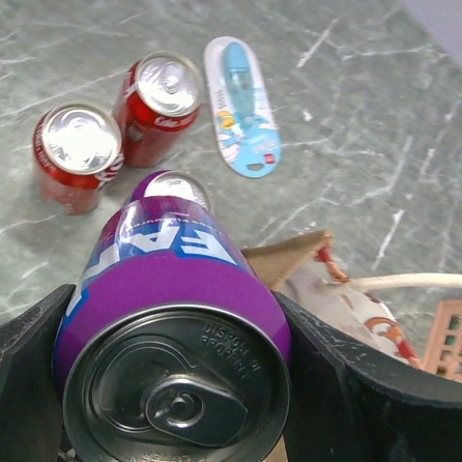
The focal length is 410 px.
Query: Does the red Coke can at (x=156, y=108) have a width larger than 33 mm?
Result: Yep.
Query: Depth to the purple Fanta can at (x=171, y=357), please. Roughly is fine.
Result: 98 mm.
